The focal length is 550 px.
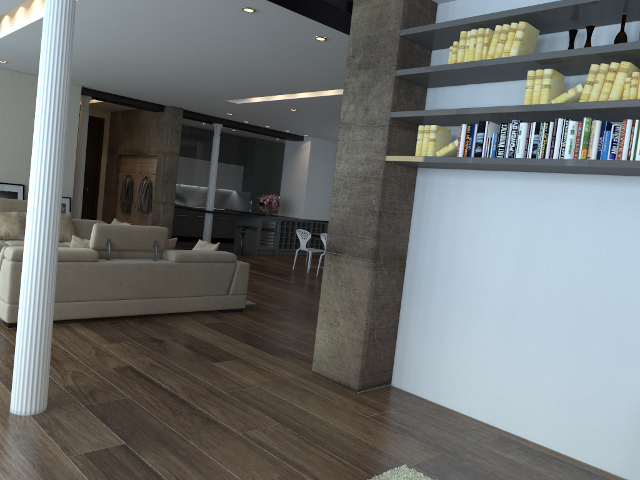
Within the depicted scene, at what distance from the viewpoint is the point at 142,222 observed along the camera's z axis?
12.1 metres

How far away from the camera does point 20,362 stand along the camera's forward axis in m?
3.14

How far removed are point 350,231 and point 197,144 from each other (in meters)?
11.3

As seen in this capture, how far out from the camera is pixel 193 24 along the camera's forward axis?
5485mm

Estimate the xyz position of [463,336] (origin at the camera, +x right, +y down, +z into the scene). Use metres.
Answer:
(1.03, 0.69, 3.99)

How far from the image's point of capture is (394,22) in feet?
13.2

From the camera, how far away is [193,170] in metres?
14.7

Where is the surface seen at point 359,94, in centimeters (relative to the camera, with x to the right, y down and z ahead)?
(30, -112, 425)

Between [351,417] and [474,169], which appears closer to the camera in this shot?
[351,417]

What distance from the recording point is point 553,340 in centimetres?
352

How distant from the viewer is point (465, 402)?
3955 mm

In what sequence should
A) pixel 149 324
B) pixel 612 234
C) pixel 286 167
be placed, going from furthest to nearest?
1. pixel 286 167
2. pixel 149 324
3. pixel 612 234

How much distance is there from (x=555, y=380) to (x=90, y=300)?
4.10 m

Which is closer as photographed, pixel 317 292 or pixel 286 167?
pixel 317 292

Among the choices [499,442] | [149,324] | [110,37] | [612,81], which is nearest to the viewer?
[612,81]

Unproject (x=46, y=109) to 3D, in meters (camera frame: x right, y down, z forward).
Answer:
(-1.51, -0.72, 3.05)

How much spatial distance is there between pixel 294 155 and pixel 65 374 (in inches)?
431

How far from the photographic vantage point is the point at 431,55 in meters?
4.27

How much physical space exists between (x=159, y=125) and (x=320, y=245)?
535 centimetres

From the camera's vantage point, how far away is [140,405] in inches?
137

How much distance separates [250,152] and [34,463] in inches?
530

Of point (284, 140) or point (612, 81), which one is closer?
point (612, 81)

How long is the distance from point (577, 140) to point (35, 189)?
3.05 m
